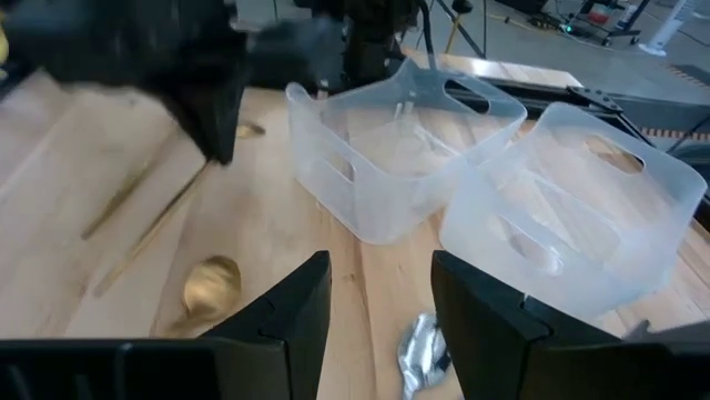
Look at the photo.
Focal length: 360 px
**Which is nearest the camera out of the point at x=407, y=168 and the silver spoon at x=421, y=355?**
That's the silver spoon at x=421, y=355.

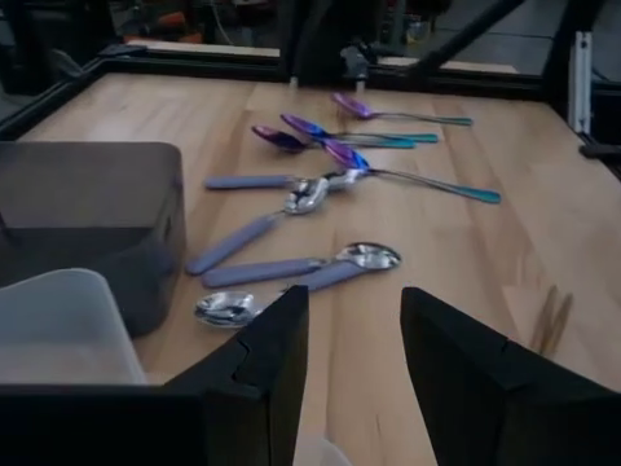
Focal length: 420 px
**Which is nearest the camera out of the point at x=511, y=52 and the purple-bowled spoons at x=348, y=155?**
That's the purple-bowled spoons at x=348, y=155.

